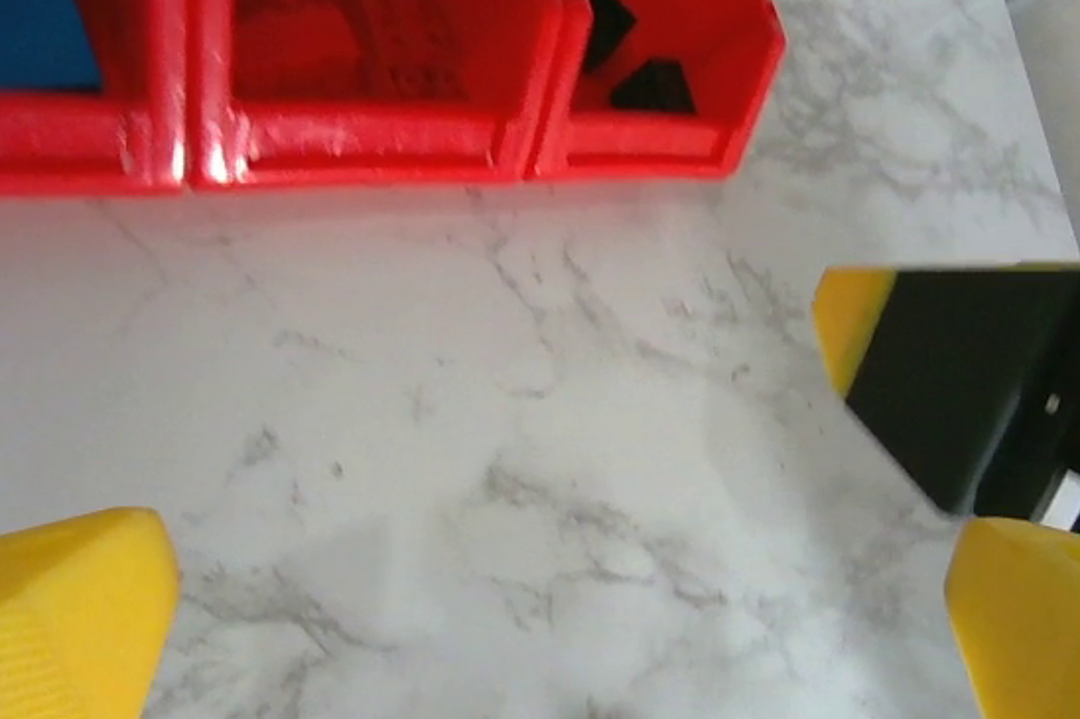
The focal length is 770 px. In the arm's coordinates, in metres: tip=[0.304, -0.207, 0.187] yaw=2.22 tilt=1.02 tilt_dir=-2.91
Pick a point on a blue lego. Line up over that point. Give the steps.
Blue lego: at (14, 20)
Going straight down, the gripper lands at: (241, 585)
Offset right in the image ≈ -0.092 m
Offset up in the image ≈ 0.144 m
Image right, in the arm's axes = (cos(yaw), sin(yaw)) = (cos(2.22), sin(2.22)) = (-0.605, 0.797)
Image up, in the arm's axes = (-sin(yaw), cos(yaw)) = (-0.797, -0.605)
Move = offset right · image right + offset up · image up = -0.092 · (-0.605, 0.797) + 0.144 · (-0.797, -0.605) = (-0.059, -0.160) m
New position = tip + move = (0.304, -0.207) + (-0.059, -0.160) = (0.245, -0.367) m
Distance to move = √((-0.059)² + (-0.160)²) = 0.171 m
Lined up before moving (within 0.02 m)? 0.171 ≥ 0.02, so no
